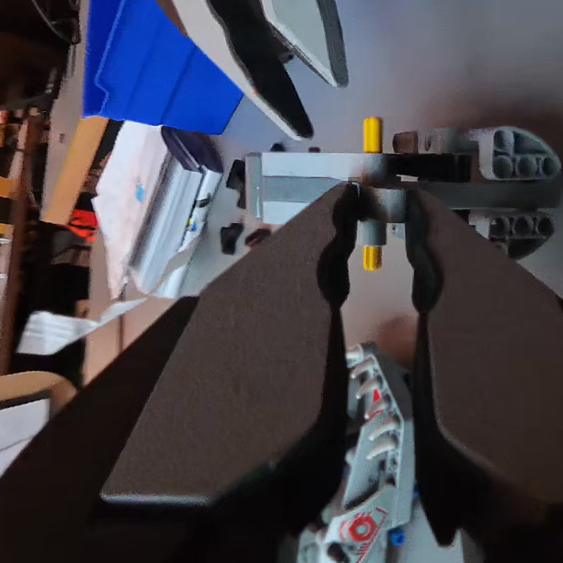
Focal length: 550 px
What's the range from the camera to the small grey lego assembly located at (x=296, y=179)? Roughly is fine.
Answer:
About 17 centimeters.
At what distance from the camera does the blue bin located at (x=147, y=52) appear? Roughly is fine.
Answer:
About 39 centimeters.
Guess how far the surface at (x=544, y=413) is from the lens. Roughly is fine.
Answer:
About 7 centimeters.
